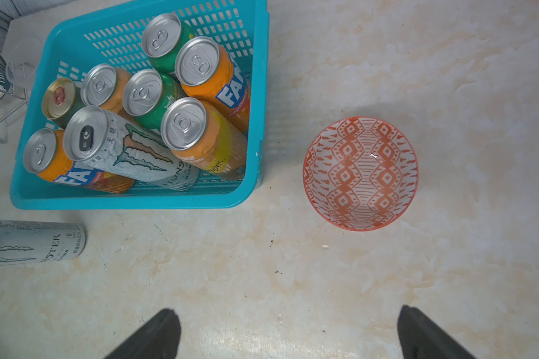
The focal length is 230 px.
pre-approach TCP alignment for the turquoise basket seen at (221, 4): Left by 0.091 m, up by 0.143 m
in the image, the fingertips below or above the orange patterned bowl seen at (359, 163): Below
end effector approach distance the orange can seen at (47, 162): 0.187 m
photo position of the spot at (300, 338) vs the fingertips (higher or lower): Lower
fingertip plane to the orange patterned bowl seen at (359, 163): 0.198 m
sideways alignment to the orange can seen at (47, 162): Left by 0.288 m
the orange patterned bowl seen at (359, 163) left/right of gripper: Right
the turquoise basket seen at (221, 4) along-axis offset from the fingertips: 0.297 m
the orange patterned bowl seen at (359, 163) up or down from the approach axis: Down
